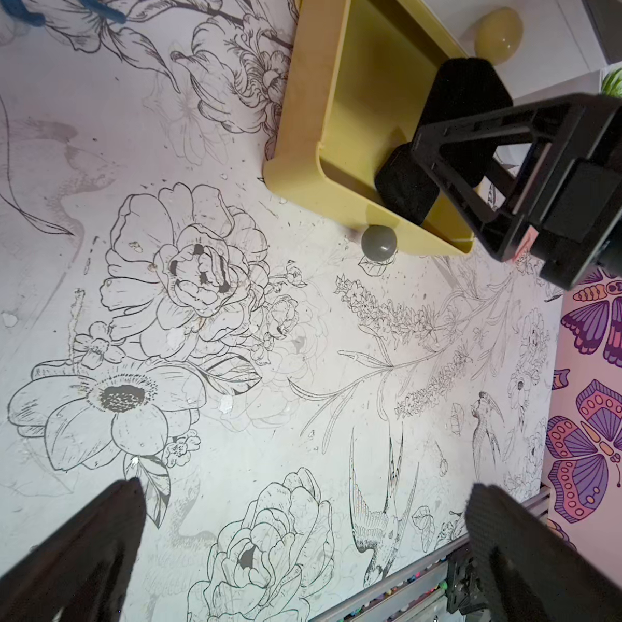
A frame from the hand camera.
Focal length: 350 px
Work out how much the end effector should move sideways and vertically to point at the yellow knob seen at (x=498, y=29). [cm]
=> right by 12.3; up by 13.5
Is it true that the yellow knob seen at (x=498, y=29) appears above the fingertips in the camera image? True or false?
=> true
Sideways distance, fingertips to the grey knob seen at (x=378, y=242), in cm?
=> right by 5.4
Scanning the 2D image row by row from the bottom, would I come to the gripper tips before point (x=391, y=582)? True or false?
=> false
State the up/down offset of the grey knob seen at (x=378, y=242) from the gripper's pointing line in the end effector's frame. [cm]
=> up by 0.6
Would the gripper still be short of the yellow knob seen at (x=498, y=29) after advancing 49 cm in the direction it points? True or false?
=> false
